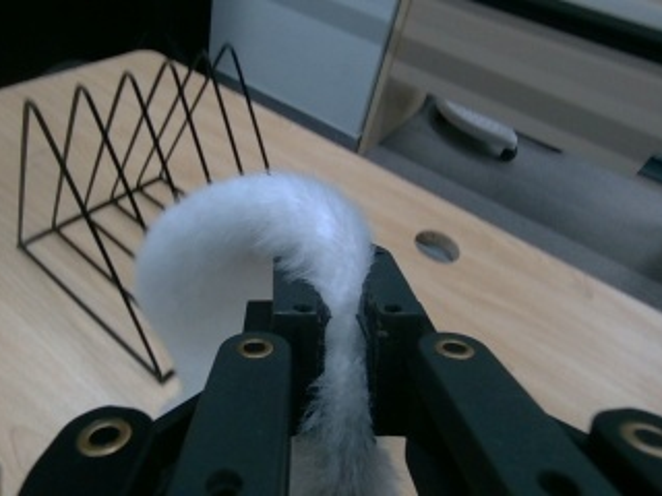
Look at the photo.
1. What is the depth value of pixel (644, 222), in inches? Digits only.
69.5
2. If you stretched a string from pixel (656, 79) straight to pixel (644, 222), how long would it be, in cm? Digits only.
78.3
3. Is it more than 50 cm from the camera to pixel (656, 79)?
yes
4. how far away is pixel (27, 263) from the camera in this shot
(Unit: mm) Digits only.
360
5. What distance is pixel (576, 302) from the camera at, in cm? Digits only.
47.4
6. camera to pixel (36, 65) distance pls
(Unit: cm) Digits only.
142.4
